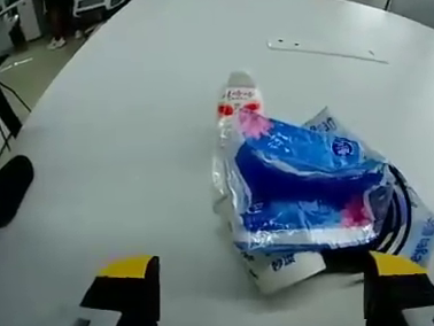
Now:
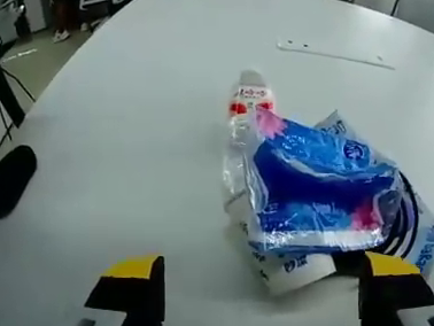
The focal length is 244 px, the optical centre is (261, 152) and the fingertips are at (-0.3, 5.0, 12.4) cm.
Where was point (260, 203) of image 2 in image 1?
[242, 204]
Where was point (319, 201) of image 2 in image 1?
[306, 199]
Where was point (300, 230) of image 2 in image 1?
[285, 228]
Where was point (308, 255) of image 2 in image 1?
[295, 253]
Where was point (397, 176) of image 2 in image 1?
[387, 171]
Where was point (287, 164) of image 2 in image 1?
[269, 164]
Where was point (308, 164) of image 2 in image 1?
[291, 163]
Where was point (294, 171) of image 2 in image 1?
[277, 171]
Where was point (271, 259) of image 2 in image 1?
[259, 259]
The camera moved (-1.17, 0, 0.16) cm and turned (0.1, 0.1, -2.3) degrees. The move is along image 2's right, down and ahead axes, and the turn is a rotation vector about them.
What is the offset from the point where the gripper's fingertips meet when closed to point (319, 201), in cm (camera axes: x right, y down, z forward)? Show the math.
In image 1: (306, 199)
Lens distortion: too large to triangulate
Depth ≈ 16.8 cm
Right of the camera ≈ 4.1 cm
Down from the camera ≈ 3.5 cm
From the fingertips = (right, down, depth) - fingertips = (4.1, 3.5, 16.8) - (-0.3, 5.0, 12.4) = (4.4, -1.5, 4.4) cm
Between the fingers? no
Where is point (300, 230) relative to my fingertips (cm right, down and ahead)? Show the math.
In image 1: (285, 228)
Lens distortion: small
Without the rotation = (285, 228) rotated by (-0.1, -0.1, 2.3) degrees = (282, 229)
Parallax in x = 282 - 300 = -18 px
Pixels from centre = 282 - 261 = 21 px
Depth = (focal length · move right - pixels from centre · move ahead) / parallax = (244 · (-1.17) - 21 · 0.16) / (-18) = (-285.48 - 3.36) / (-18) = -288.84 / (-18) = 16.0 cm
Right of the camera ≈ 2.6 cm
Down from the camera ≈ 5.4 cm
From the fingertips = (right, down, depth) - fingertips = (2.6, 5.4, 16.0) - (-0.3, 5.0, 12.4) = (2.9, 0.4, 3.6) cm
Between the fingers? no
